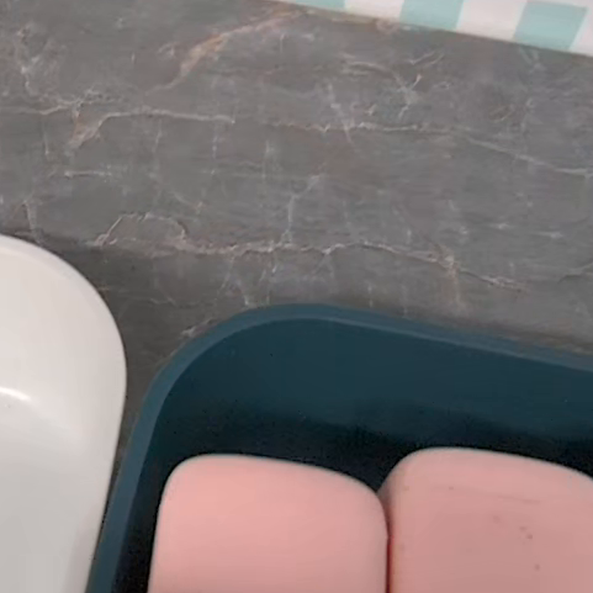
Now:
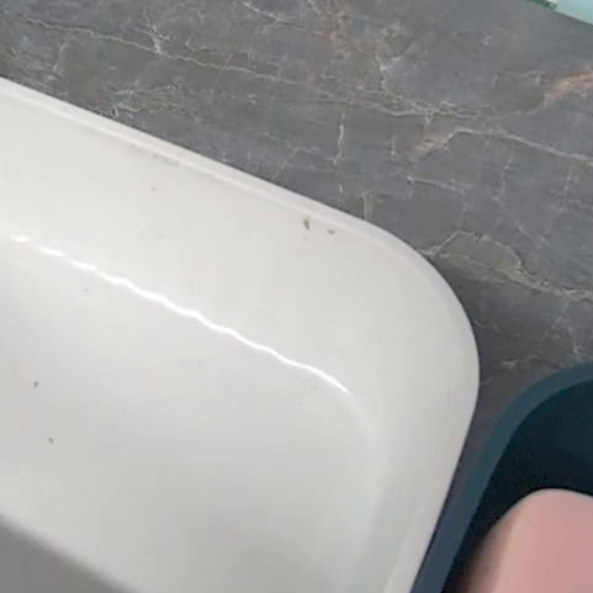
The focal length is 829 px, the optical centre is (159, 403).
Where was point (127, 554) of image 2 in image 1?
out of view
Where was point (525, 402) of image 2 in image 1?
[170, 374]
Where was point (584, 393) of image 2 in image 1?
[227, 350]
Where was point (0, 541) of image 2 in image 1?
out of view
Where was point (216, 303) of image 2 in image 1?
out of view
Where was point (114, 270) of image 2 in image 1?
out of view
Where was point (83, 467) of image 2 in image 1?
out of view
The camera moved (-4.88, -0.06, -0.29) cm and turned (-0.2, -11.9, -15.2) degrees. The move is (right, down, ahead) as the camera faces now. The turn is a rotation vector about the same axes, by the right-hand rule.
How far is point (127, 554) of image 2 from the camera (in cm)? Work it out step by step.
Match in image 1: out of view, so can't triangulate
Estimated depth ≈ 27.2 cm
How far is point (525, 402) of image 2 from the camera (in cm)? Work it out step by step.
Match in image 1: (170, 374)
Lens distortion: small
Corrected for the turn = (170, 374) rotated by (0.2, 11.9, 15.2) degrees = (351, 398)
Disparity in x = 351 - 525 = -174 px
Pixels from centre = 351 - 159 = 192 px
Depth = (focal length · move right - pixels from centre · move ahead) / disparity = (829 · (-4.88) - 192 · (-0.29)) / (-174) = (-4045.52 - (-55.68)) / (-174) = -3989.84 / (-174) = 22.9 cm
